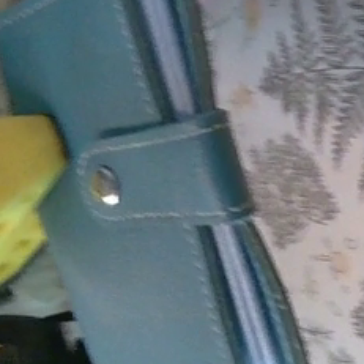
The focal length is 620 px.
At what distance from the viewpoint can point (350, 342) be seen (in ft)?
0.837

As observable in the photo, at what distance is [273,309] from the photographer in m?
0.126

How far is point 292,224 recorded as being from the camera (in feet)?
0.925

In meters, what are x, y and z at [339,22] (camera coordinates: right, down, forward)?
(0.059, -0.060, 0.224)

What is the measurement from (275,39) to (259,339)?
0.168 meters

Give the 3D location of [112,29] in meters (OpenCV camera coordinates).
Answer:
(-0.015, -0.033, 0.137)

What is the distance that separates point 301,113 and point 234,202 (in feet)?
0.480

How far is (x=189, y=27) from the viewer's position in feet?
0.393

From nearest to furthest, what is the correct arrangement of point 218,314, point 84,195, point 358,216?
point 218,314 → point 84,195 → point 358,216

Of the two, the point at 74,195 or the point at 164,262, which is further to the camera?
the point at 74,195

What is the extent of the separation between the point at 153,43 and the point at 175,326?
0.065m

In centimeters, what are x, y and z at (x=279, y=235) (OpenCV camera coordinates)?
(4.7, 2.6, 29.5)

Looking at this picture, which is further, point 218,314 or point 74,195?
point 74,195

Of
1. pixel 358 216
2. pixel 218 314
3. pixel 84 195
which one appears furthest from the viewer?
pixel 358 216

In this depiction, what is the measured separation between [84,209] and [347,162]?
115mm

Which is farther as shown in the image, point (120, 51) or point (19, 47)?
point (19, 47)

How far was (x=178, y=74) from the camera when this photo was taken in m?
0.126

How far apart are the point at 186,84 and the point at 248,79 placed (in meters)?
0.177

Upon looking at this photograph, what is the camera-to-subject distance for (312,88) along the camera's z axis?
0.814 ft

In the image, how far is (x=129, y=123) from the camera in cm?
14.2

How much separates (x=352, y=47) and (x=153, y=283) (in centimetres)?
12.2

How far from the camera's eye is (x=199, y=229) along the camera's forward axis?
13.2 cm

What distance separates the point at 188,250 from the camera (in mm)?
135
